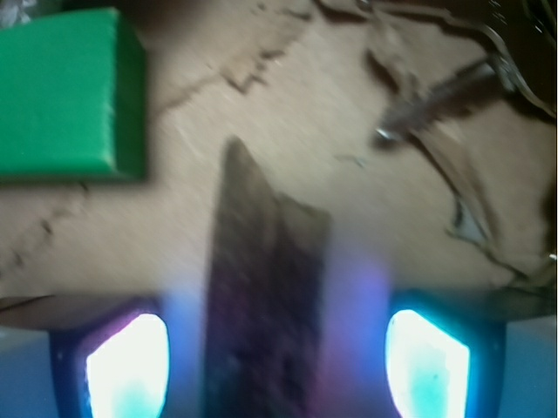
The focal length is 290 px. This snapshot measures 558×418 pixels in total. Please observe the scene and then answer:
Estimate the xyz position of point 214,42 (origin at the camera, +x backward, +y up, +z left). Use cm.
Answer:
(-6.2, 3.8, 1.1)

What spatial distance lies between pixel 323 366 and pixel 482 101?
0.068 m

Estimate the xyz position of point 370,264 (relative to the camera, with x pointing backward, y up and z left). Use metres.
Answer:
(-0.061, -0.011, -0.022)

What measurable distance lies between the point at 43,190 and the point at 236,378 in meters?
0.060

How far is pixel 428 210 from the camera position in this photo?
0.061 meters

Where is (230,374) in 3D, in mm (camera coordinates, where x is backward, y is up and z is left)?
(-61, -35, 7)

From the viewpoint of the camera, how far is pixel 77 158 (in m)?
0.048

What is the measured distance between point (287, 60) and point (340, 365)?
0.222 ft

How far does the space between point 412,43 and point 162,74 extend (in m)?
0.056

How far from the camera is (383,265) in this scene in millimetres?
61

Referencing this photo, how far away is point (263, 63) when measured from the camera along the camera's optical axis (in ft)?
0.204

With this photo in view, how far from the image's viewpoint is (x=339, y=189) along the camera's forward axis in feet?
0.202

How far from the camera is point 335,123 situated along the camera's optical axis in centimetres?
6.2

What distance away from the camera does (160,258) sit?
62mm

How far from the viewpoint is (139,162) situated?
0.060 m

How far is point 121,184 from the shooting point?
0.062 meters

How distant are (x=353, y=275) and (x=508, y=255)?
36mm

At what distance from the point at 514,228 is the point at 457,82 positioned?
35 mm
